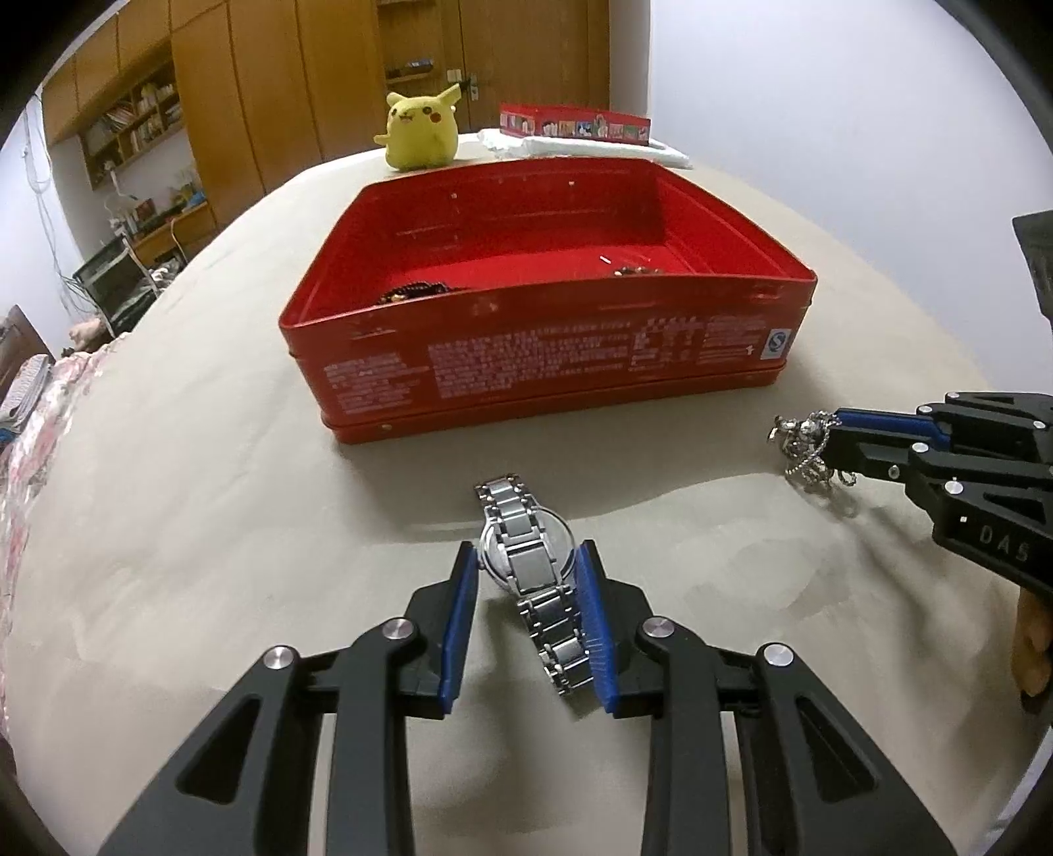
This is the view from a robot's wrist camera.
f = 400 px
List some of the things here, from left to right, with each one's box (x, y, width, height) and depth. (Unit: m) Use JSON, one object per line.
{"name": "red metal box", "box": [280, 158, 536, 284], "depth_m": 0.130}
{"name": "yellow Pikachu plush toy", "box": [374, 84, 87, 87], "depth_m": 0.481}
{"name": "white plastic bag", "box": [478, 128, 214, 41], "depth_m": 0.568}
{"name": "red metal box", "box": [499, 104, 152, 42], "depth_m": 0.530}

